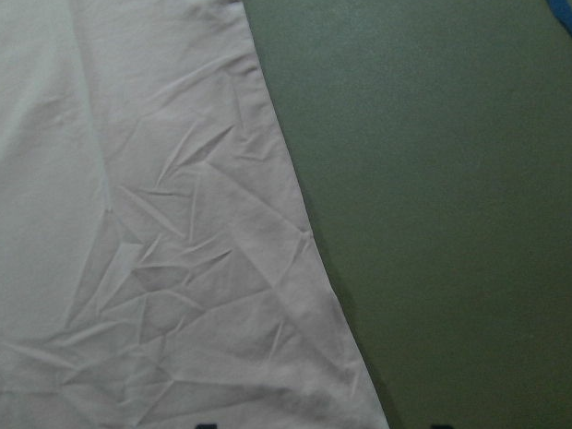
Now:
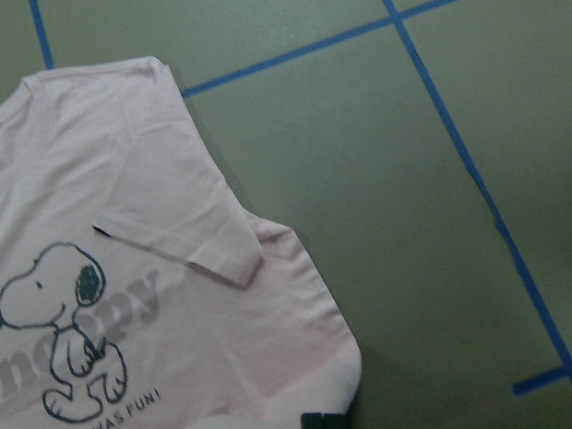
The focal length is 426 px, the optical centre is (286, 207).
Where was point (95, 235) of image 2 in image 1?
out of view
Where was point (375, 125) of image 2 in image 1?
out of view
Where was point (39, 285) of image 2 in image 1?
out of view
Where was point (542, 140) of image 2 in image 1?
out of view
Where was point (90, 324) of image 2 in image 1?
out of view
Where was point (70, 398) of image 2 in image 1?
out of view
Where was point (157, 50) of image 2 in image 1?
out of view
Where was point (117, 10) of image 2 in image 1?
out of view
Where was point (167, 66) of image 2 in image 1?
out of view
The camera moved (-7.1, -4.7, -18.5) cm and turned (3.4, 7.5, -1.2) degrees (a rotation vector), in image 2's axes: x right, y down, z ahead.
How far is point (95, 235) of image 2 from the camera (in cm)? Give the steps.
Match in image 1: out of view, so can't triangulate
Depth ≈ 43.8 cm
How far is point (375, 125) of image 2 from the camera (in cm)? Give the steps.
Match in image 1: out of view, so can't triangulate
Depth ≈ 45.8 cm
